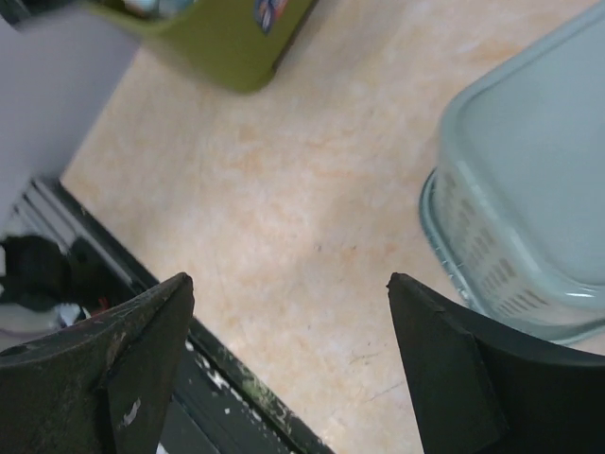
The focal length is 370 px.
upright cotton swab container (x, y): not in this picture
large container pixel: x=236, y=40
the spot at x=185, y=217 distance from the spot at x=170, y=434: 28.0 centimetres
